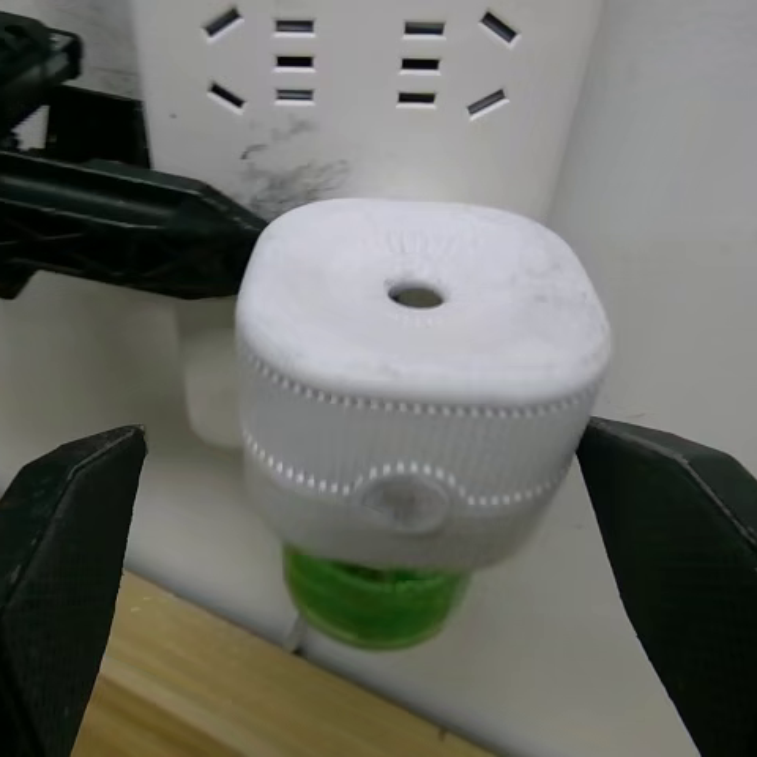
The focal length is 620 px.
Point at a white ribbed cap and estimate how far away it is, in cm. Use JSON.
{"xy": [413, 432], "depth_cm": 8.4}
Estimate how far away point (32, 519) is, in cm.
6.8
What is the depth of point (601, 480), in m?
0.088
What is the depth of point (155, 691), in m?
0.291
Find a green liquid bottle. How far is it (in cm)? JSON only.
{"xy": [372, 607], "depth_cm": 11.9}
